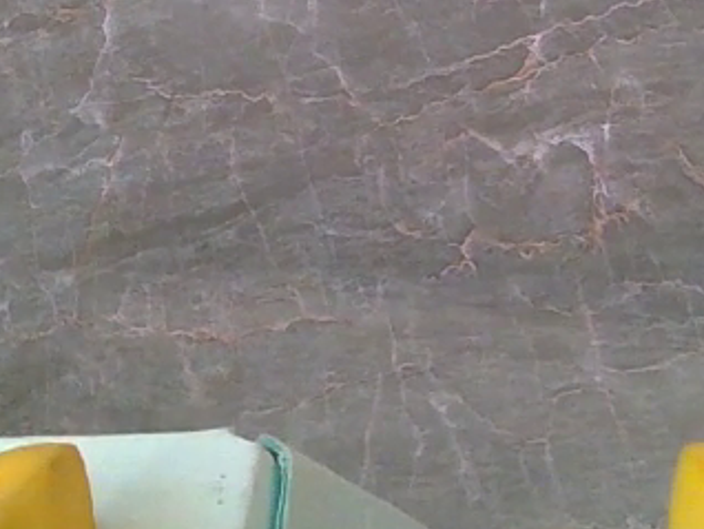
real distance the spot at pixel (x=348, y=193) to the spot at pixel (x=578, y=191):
2 inches.
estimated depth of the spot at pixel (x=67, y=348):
9 inches.
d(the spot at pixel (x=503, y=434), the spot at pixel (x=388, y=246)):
2 inches.
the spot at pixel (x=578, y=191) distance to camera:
8 inches.
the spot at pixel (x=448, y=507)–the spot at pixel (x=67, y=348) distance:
4 inches.
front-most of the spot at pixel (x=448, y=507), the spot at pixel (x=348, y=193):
The spot at pixel (x=448, y=507).
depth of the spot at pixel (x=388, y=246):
9 inches.
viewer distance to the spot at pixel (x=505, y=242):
8 inches.
